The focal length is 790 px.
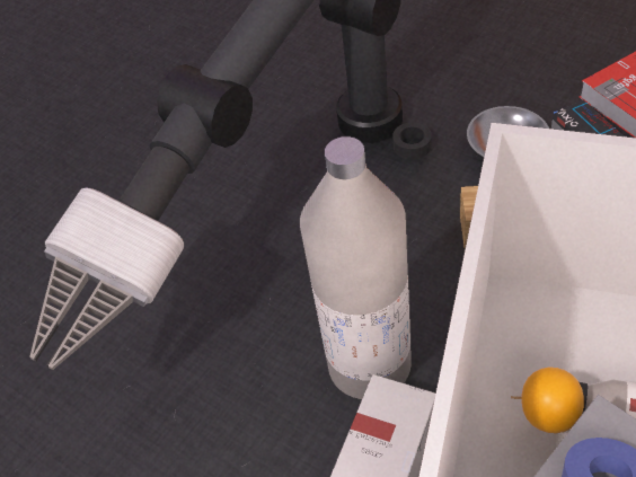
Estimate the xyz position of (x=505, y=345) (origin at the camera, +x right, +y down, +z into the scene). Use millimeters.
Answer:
(197, 112, 821)

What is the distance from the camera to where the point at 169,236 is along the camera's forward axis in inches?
28.96

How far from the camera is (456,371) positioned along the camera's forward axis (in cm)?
56.6

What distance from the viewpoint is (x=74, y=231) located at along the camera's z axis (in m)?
0.716

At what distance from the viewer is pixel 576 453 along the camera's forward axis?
2.023ft

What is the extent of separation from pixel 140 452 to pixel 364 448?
24.2cm

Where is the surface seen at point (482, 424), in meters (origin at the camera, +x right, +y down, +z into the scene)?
(0.161, 0.183, 0.769)

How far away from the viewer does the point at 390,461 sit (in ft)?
2.250

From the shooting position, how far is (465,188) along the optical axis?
903mm

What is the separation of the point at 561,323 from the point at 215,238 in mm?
415

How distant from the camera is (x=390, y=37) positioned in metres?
1.180

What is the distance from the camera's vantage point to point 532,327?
0.831m

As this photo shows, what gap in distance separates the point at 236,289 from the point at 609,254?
0.412 metres

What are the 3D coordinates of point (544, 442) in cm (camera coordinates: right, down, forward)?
(21.7, 19.6, 75.0)

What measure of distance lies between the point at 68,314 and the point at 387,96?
478 mm

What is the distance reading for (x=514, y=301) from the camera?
85.5cm
